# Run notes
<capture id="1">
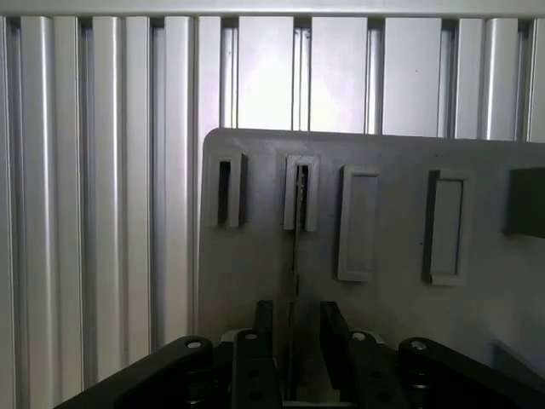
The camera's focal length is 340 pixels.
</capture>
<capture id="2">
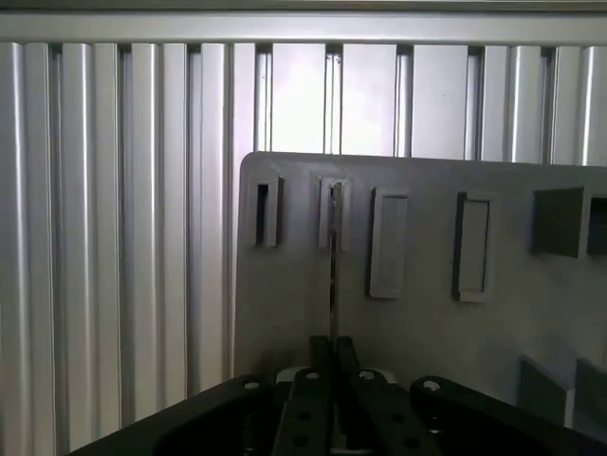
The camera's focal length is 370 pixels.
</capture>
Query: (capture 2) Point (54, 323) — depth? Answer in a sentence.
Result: The depth is 8.6 in.
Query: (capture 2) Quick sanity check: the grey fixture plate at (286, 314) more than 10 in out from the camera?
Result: No
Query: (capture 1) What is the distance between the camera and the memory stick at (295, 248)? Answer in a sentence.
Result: The depth is 6.9 in.
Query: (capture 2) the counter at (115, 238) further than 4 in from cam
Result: Yes
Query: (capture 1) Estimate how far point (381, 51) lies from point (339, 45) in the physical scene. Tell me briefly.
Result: Around 0.9 in.
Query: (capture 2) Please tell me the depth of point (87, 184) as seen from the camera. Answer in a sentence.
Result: I'd estimate 8.5 in.
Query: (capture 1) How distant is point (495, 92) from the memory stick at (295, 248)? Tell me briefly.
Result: 5.4 in or so.
